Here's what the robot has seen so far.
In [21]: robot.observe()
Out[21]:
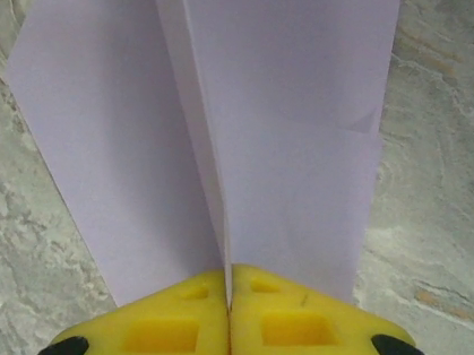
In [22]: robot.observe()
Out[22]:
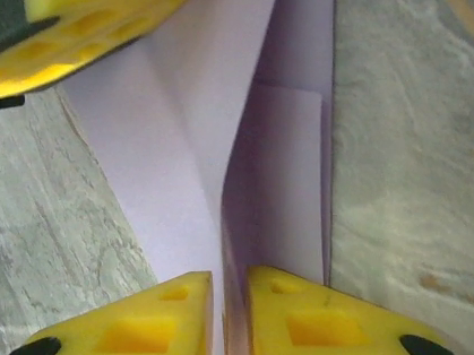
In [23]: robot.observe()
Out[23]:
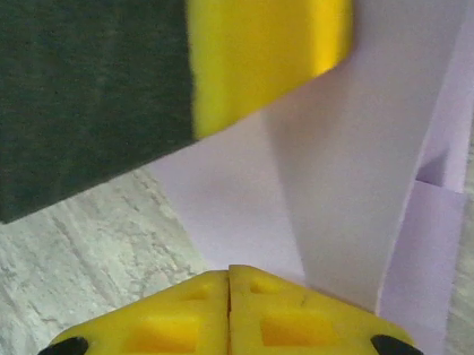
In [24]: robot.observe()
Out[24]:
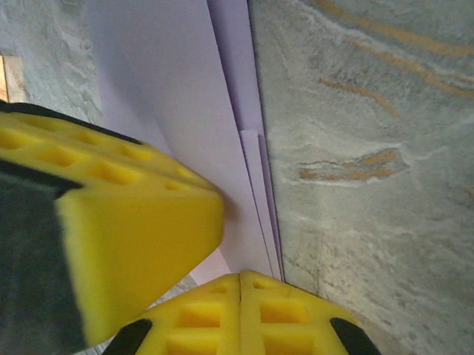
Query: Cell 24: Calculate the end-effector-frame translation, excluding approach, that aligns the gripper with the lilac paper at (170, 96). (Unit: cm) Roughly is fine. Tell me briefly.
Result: Roughly 2 centimetres to the left and 5 centimetres up.
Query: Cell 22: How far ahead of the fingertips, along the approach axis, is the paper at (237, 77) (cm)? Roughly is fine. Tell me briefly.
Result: 2 centimetres or so.
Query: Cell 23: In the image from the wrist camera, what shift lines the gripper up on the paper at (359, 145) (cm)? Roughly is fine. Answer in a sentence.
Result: Move the gripper 3 centimetres to the right and 3 centimetres up.
